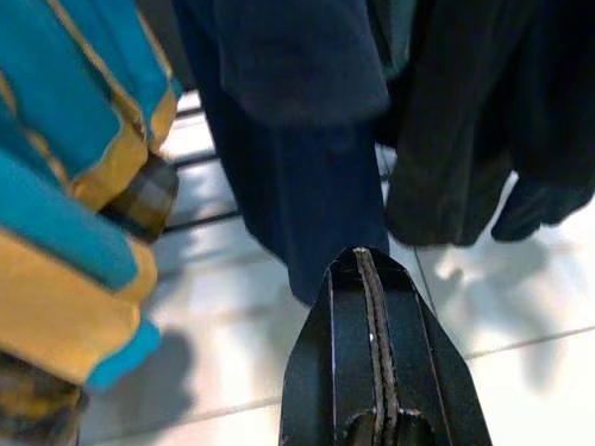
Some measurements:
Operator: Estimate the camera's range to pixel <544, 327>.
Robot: About 28.5 inches.
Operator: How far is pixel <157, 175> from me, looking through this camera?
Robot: About 29.0 inches.
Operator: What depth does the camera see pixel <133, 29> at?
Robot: About 21.4 inches.
